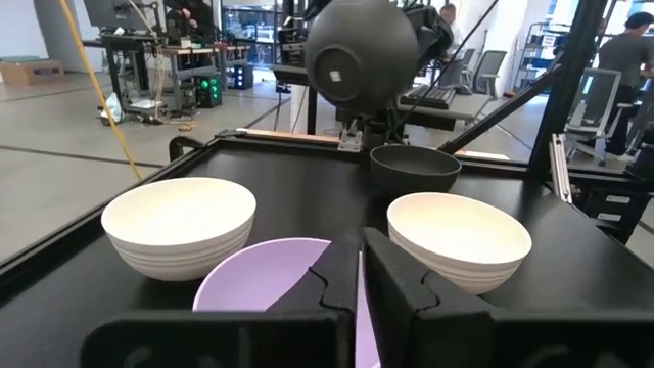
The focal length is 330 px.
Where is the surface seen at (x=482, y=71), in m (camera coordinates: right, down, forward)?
(2.032, -1.535, 4.355)

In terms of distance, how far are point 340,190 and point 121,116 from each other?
4.304 metres

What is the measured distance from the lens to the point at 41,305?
316mm

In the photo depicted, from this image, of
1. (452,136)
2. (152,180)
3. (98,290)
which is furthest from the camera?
(452,136)

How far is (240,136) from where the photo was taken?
82.9cm

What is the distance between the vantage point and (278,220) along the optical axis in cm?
48.9

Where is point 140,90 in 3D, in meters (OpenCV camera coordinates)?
(-2.451, -1.250, 4.254)

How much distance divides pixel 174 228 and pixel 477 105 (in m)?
1.188

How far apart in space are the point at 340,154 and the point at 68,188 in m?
2.520

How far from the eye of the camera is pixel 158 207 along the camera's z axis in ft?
1.310

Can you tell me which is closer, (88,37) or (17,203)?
(17,203)

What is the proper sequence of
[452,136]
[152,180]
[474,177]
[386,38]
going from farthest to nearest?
[452,136] > [474,177] > [152,180] > [386,38]

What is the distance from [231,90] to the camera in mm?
5529

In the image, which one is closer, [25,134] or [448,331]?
[448,331]

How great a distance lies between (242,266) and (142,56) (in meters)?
4.736

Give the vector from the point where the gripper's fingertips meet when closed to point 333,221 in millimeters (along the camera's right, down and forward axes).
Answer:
(-4, 33, 391)

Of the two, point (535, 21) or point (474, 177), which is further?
point (535, 21)

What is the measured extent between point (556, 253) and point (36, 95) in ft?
20.927

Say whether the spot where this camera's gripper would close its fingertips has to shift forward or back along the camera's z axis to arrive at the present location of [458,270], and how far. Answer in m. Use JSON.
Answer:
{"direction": "forward", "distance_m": 0.208}

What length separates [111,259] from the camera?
0.383 m

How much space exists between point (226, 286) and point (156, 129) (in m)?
4.158

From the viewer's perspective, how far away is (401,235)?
34.4 centimetres

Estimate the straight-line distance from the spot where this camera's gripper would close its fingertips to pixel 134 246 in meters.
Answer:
0.266

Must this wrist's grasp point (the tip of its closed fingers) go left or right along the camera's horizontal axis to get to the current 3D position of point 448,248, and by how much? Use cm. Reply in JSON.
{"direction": "right", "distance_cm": 13.9}

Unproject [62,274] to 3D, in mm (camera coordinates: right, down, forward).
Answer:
(-289, 95, 355)

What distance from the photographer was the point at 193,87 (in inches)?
178.83

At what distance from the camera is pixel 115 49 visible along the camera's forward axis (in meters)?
3.829
